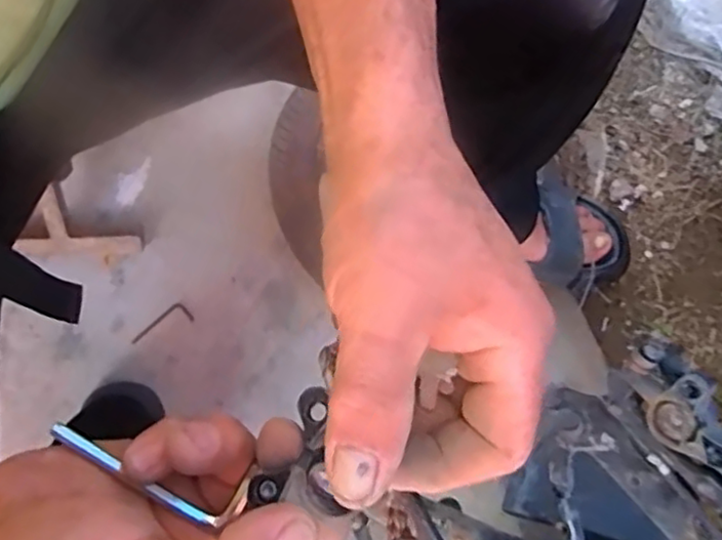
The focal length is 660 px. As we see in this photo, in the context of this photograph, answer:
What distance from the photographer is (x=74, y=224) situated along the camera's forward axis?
75.7cm

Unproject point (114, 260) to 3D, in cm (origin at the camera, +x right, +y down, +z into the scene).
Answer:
(-30.1, -1.1, 78.0)

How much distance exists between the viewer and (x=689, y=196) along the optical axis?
3.058ft

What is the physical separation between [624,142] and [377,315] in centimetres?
83.8

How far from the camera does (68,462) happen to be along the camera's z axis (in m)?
0.238

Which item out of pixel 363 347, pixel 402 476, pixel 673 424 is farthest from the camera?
pixel 673 424

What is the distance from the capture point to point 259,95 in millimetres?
836

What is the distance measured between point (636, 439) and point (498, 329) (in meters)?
0.197

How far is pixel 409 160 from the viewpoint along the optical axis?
0.214 meters

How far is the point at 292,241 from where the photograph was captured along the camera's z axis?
2.401 feet

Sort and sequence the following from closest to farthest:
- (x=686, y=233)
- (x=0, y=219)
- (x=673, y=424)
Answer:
(x=673, y=424)
(x=0, y=219)
(x=686, y=233)

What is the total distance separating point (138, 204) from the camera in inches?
31.10

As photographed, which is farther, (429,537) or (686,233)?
(686,233)

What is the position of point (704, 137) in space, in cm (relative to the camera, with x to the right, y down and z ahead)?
(47.1, -18.5, 93.8)

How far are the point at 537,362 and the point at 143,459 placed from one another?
142 millimetres

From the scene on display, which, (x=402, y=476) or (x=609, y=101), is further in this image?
(x=609, y=101)

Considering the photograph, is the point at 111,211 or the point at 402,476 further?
the point at 111,211

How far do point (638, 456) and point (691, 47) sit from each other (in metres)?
0.770

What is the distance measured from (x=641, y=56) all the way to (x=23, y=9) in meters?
0.886

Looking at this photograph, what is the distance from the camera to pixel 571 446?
406 millimetres

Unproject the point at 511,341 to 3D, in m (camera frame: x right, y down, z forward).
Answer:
(0.047, 0.022, 0.217)

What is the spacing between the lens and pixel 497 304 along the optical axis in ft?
0.709

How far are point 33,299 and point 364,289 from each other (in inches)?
13.31
